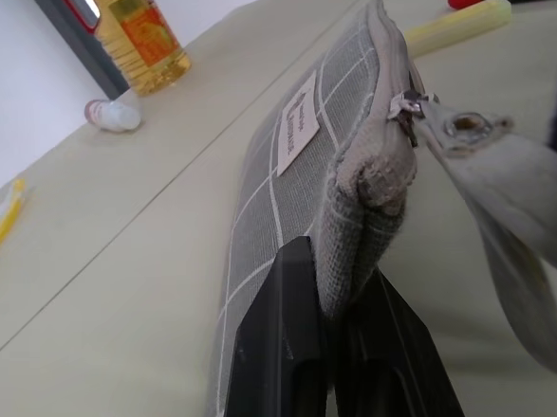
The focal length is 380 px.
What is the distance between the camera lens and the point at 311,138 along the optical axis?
135 millimetres

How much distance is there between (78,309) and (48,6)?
31.24 inches

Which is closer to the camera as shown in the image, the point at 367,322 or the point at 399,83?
the point at 367,322

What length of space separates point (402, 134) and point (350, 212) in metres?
0.019

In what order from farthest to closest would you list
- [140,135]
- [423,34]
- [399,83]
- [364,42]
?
[140,135]
[423,34]
[364,42]
[399,83]

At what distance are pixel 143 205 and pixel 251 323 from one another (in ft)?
0.828

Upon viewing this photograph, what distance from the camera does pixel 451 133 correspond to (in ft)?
0.232

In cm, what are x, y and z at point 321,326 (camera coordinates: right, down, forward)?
(0.7, 1.9, 6.1)

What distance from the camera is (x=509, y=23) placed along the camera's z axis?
257 millimetres

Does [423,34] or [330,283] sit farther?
[423,34]

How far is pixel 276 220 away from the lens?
0.133 metres

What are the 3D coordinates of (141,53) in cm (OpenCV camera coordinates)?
(-18.6, -21.2, 51.7)

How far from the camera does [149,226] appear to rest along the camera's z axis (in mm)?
265

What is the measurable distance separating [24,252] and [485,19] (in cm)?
41.3

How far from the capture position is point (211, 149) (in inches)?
12.32

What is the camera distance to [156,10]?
1.697 feet

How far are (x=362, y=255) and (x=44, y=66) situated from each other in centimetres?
91.2

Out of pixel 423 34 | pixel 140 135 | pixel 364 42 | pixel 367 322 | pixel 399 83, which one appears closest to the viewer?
pixel 367 322

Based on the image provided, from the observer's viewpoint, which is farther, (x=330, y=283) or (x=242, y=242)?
(x=242, y=242)

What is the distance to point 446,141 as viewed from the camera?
0.070 metres

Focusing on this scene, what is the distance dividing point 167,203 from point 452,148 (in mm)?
238

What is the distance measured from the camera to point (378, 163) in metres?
0.060

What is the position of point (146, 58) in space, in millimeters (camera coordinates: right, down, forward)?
(-182, -207, 521)
